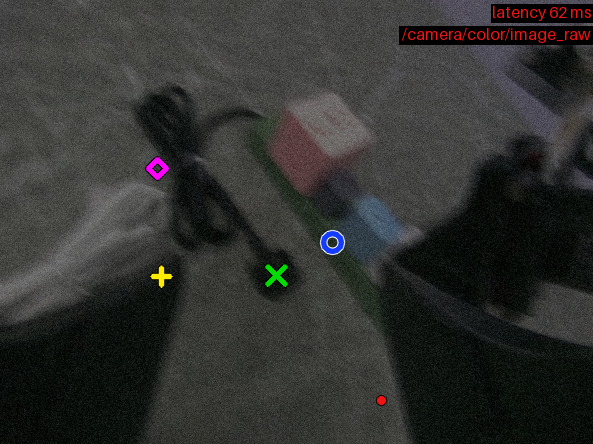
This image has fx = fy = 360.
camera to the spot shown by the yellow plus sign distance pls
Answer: ~0.125 m
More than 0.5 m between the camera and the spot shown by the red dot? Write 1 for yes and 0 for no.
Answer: 0
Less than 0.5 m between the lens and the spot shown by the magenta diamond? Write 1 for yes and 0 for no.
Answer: 1
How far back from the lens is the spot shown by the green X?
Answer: ~0.298 m
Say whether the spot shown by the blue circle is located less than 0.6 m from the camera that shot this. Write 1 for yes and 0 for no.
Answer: 1
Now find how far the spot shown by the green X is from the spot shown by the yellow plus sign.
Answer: ~0.178 m
